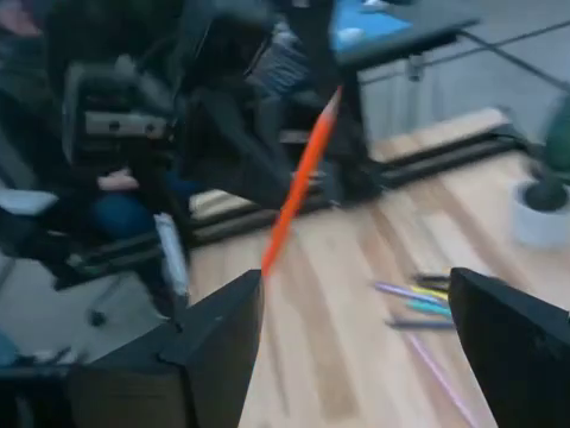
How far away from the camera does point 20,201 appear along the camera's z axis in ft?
4.536

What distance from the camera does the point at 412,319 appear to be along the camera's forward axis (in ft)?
1.852

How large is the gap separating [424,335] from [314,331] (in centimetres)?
16.5

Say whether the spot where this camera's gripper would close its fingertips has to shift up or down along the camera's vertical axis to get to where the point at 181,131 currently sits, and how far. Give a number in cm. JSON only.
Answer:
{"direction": "up", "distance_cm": 7.1}

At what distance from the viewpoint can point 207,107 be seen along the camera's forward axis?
0.244 meters

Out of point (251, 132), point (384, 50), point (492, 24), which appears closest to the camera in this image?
point (251, 132)

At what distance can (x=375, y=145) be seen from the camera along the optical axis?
0.916m

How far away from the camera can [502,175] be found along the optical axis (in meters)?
0.740

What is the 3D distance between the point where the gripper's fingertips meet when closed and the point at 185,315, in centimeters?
4.9

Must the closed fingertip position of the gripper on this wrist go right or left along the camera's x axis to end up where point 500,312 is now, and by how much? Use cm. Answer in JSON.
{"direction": "right", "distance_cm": 2.5}

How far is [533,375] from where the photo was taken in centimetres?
6.7

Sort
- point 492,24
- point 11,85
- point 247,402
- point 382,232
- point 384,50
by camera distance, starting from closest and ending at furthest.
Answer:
point 247,402, point 382,232, point 384,50, point 11,85, point 492,24

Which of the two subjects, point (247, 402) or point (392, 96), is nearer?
point (247, 402)

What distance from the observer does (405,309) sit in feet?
1.902

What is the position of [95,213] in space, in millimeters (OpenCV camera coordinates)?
(-657, -2, 1399)

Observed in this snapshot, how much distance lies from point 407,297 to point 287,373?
217 millimetres

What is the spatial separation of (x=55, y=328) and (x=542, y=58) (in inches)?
145.14

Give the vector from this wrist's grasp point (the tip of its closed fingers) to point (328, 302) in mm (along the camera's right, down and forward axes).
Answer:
(52, 126, 518)

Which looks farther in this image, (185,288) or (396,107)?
(396,107)

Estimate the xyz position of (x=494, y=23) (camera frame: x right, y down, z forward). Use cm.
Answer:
(200.4, -182.5, 350.5)

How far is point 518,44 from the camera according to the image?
122.24 inches

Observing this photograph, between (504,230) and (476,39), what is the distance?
343.9cm

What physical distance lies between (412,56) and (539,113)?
1833 millimetres

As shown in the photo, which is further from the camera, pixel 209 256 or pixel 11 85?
pixel 11 85

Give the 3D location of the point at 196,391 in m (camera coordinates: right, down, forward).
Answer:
(-0.015, 0.029, 0.065)

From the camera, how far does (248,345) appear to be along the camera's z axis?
0.092m

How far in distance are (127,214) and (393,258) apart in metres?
1.030
